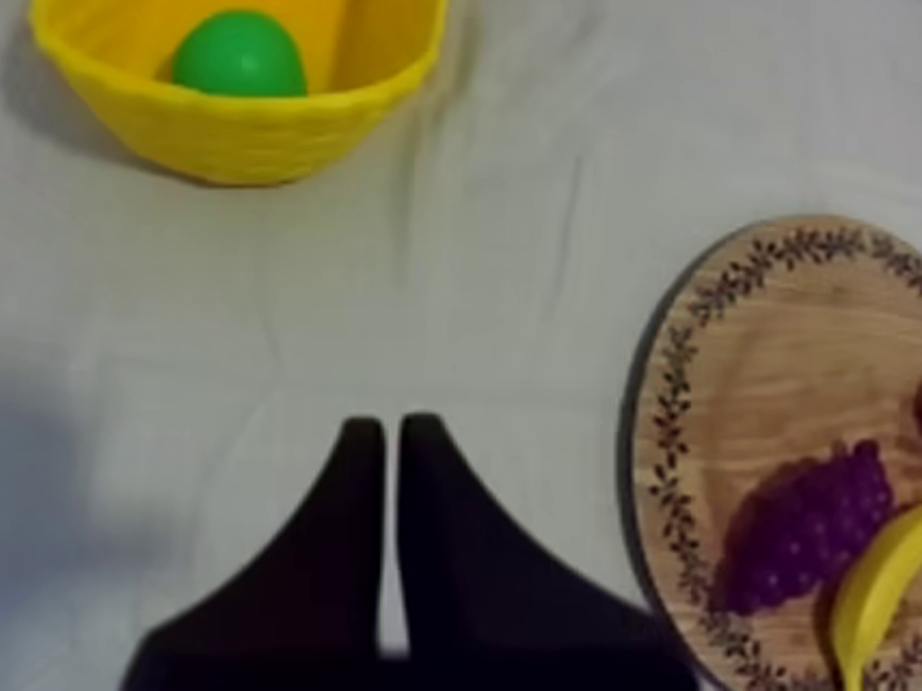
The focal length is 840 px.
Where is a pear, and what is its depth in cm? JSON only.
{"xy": [240, 59], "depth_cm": 41.5}
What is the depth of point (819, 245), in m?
0.495
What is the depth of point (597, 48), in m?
0.527
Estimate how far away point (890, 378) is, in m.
0.484
